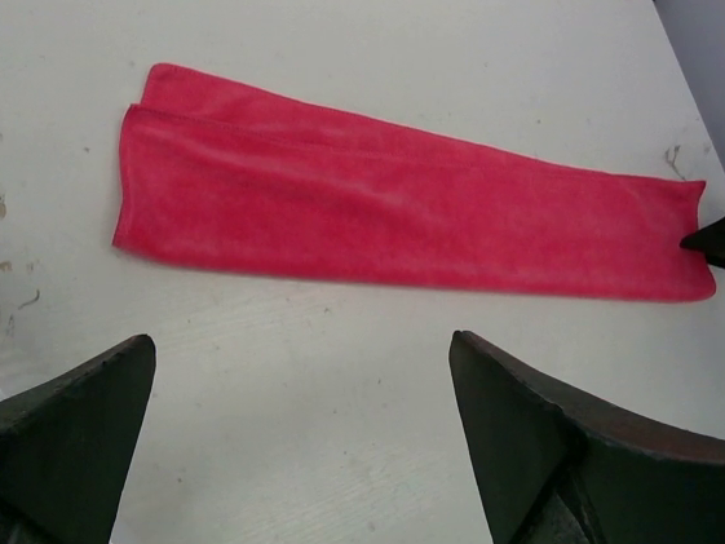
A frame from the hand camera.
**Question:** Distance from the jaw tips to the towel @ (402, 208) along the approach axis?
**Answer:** 0.243 m

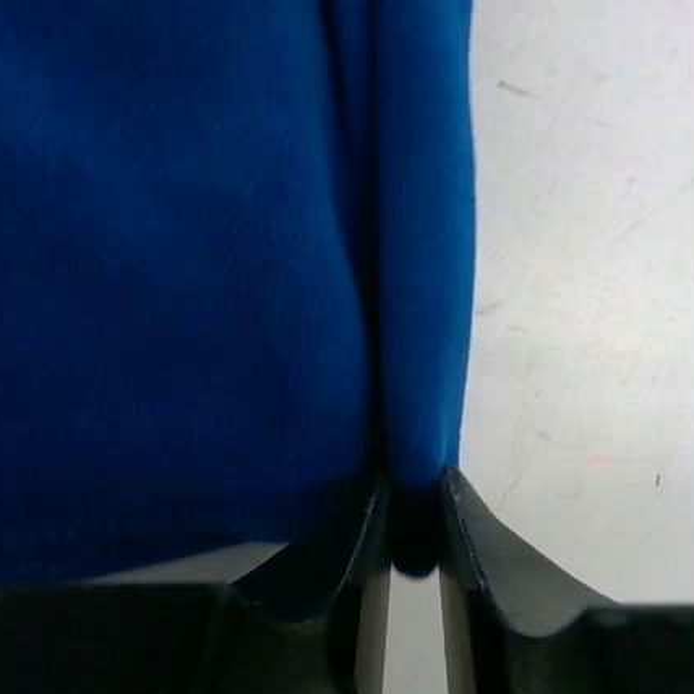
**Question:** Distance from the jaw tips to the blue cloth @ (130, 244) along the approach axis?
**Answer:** 0.027 m

